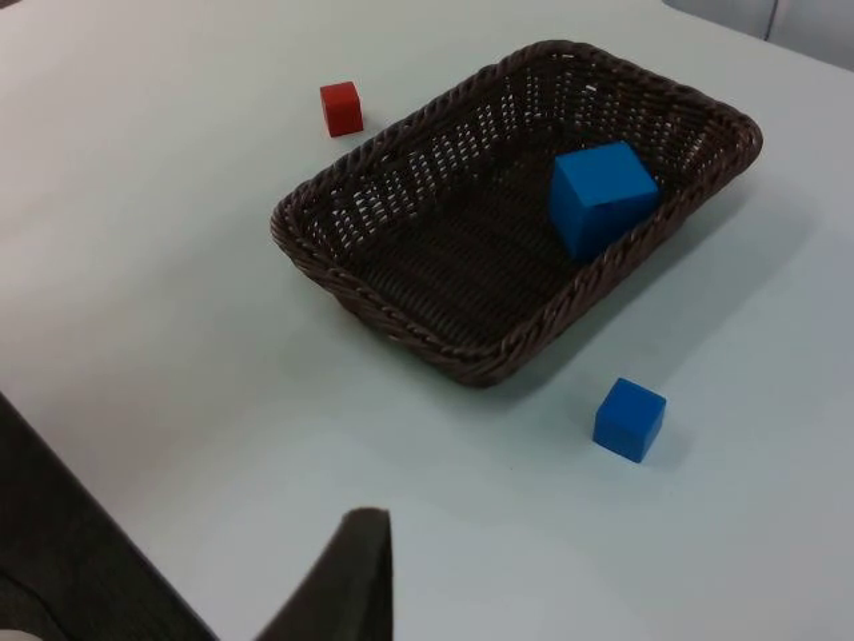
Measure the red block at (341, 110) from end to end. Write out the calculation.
Actual size ≈ 3.8 cm
Opposite edges: (337, 85), (346, 133)
Size in the image = √((346 − 337)² + (133 − 85)²) = 49 px
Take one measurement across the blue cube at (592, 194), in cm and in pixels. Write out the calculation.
Actual size ≈ 7.1 cm
Opposite edges: (552, 223), (641, 161)
Size in the image = √((641 − 552)² + (223 − 161)²) = 108 px
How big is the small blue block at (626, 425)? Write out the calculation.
Actual size ≈ 3.8 cm
Opposite edges: (614, 450), (644, 389)
Size in the image = √((644 − 614)² + (450 − 389)²) = 68 px
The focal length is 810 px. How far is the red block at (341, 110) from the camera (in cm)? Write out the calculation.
Depth = focal length × actual size ÷ size in the image = 810 × 3.8 ÷ 49 = 62.8 cm
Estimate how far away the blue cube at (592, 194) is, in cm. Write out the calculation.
Depth = focal length × actual size ÷ size in the image = 810 × 7.1 ÷ 108 = 53.2 cm
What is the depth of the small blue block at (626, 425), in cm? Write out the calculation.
Depth = focal length × actual size ÷ size in the image = 810 × 3.8 ÷ 68 = 45.3 cm
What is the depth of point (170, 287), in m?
0.565
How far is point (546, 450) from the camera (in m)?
0.463
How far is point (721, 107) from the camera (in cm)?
55.9
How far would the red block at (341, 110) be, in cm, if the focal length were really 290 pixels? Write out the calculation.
Depth = focal length × actual size ÷ size in the image = 290 × 3.8 ÷ 49 = 22.5 cm
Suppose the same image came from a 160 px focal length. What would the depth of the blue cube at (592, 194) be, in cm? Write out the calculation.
Depth = focal length × actual size ÷ size in the image = 160 × 7.1 ÷ 108 = 10.5 cm
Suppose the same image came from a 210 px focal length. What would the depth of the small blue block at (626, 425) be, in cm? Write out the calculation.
Depth = focal length × actual size ÷ size in the image = 210 × 3.8 ÷ 68 = 11.7 cm
